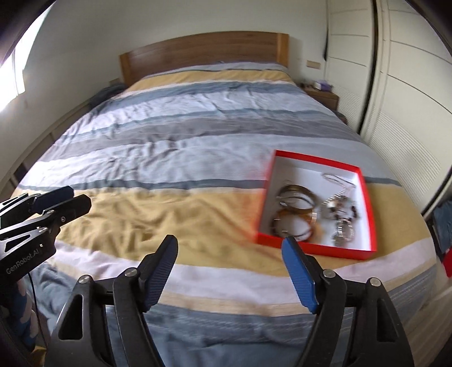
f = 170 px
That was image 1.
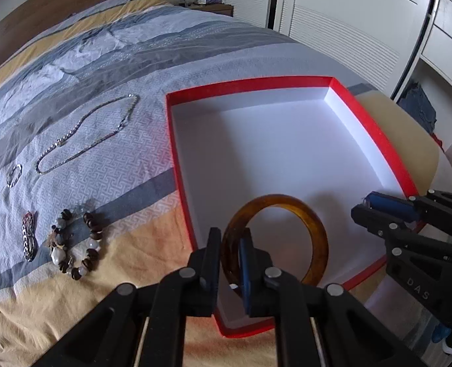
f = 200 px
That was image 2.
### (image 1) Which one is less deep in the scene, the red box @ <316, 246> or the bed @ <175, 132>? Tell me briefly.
The red box is nearer the lens.

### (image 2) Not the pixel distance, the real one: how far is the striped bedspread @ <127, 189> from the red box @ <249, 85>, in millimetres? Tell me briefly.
Close to 161 mm.

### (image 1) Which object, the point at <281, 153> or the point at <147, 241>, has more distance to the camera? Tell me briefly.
My answer is the point at <281, 153>.

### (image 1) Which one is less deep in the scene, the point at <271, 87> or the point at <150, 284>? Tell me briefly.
It's the point at <150, 284>.

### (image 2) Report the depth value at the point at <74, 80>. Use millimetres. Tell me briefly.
Maybe 297 mm.

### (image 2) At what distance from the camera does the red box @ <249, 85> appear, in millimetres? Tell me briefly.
Looks like 197 mm.

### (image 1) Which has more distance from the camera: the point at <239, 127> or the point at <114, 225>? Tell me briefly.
The point at <239, 127> is farther.

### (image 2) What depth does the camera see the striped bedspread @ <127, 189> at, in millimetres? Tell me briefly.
It's about 168 mm away.

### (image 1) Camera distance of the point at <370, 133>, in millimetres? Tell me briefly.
Around 1017 mm.

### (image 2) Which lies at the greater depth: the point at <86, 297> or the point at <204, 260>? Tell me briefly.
The point at <86, 297> is farther.

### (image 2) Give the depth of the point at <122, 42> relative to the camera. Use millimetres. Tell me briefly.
Close to 409 mm.

